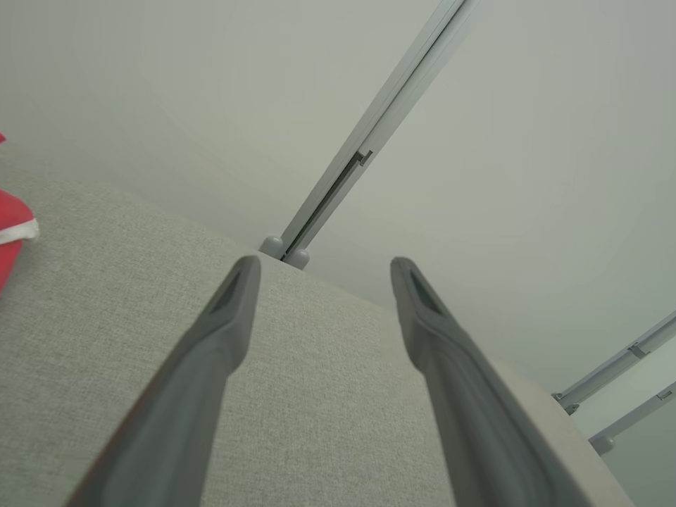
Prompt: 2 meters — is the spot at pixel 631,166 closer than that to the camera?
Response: yes

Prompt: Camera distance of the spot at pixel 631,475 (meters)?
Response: around 0.916 meters

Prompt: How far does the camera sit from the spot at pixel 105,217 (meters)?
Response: around 0.315 meters

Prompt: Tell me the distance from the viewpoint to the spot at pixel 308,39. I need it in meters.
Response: around 0.543 meters

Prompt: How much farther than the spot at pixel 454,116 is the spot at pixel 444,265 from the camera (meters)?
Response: around 0.189 meters

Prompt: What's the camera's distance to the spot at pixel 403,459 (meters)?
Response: around 0.292 meters

